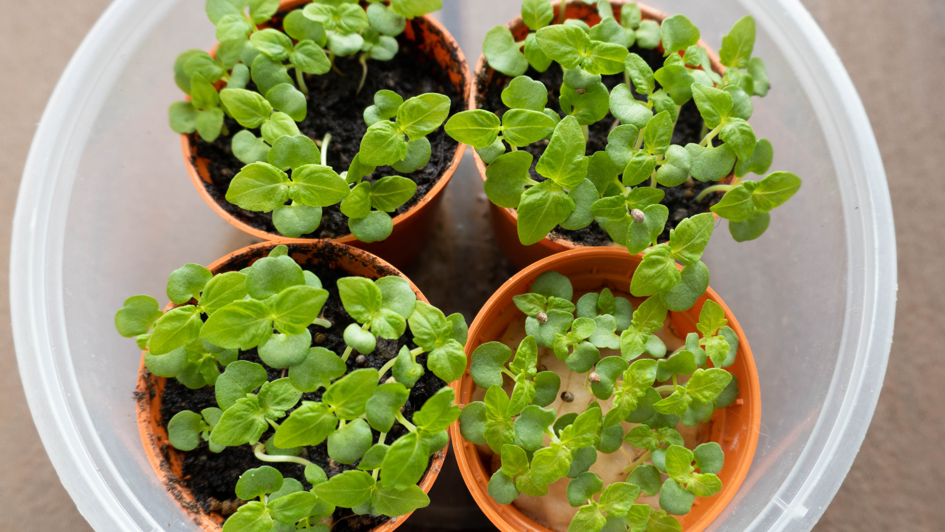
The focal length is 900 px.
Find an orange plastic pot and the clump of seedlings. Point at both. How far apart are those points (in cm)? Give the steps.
Orange plastic pot: at (722, 423), depth ≈ 18.4 cm
Clump of seedlings: at (304, 391), depth ≈ 15.7 cm
Offset in the image plane ≈ 8.1 cm
Depth offset = 18.4 - 15.7 = 2.7 cm
Total distance = √(offset in the image plane² + depth offset²) = √(8.1² + 2.7²) = 8.5 cm
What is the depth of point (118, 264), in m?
0.195
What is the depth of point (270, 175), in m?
0.157
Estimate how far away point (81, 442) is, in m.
0.173
